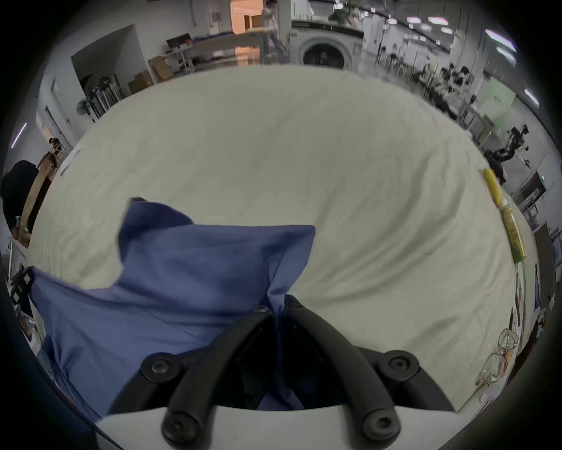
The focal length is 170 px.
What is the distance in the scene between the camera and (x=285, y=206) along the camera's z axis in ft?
0.471

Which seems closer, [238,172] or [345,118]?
[238,172]

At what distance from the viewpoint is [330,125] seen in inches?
7.80

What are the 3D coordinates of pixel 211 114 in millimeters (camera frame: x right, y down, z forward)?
(-115, -182, 219)

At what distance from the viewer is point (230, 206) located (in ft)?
0.473

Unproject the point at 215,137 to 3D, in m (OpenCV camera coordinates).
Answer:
(-0.086, -0.115, 0.188)

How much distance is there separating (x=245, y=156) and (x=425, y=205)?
214 mm

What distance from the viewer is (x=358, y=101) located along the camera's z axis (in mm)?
249

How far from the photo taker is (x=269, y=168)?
0.532ft

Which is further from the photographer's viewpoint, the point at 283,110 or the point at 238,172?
the point at 283,110

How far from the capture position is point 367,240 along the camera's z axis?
0.134m

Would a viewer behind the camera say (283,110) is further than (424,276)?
Yes

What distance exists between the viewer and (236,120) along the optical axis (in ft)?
0.672

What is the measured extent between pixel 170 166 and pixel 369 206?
0.232 meters

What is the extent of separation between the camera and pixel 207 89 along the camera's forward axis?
0.289 meters

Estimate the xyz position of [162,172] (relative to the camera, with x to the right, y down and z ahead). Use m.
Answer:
(-0.147, -0.065, 0.166)

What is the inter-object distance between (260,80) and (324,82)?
15.3 centimetres

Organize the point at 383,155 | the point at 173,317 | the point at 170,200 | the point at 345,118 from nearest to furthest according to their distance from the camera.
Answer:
the point at 173,317
the point at 170,200
the point at 383,155
the point at 345,118

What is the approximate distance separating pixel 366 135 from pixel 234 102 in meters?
0.226

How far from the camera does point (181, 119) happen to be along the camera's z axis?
0.733 ft

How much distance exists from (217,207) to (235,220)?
0.023 meters

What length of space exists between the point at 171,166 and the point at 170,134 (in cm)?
9.0

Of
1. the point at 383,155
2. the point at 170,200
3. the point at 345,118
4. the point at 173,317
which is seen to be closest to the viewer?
the point at 173,317
